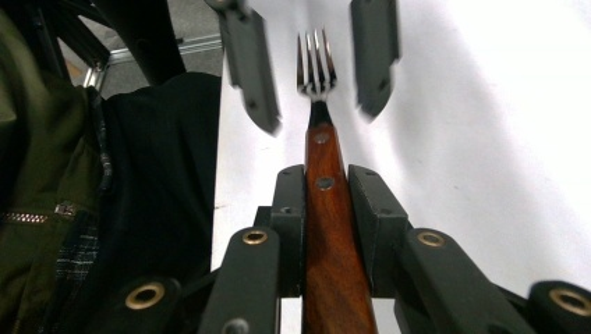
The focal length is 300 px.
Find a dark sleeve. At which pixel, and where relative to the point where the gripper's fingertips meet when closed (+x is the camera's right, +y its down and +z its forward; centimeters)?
(42, 209), offset (-18.4, 2.3, 9.6)

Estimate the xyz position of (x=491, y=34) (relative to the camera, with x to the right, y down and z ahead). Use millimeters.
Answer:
(130, -88, 199)

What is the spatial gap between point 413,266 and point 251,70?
0.259ft

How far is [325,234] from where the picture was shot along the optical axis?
0.081 m

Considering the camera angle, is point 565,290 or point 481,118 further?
point 481,118

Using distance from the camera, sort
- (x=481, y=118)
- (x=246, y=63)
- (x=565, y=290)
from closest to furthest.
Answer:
1. (x=565, y=290)
2. (x=246, y=63)
3. (x=481, y=118)

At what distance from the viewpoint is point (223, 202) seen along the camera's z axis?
0.560ft

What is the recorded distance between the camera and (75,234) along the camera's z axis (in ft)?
0.711

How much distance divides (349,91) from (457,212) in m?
0.096

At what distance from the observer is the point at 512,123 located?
167 millimetres

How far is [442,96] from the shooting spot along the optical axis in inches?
7.16

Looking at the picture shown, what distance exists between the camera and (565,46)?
0.609 feet

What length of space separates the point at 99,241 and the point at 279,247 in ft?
0.718

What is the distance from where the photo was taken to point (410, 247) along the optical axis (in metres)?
0.066

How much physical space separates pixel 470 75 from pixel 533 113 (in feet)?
0.132

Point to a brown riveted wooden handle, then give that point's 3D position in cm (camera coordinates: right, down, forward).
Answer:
(328, 230), at (0.9, 1.7, 8.2)

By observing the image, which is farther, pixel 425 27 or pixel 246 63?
pixel 425 27

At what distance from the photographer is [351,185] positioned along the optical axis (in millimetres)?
95

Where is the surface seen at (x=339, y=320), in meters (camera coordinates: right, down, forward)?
(0.009, 0.031, 0.061)
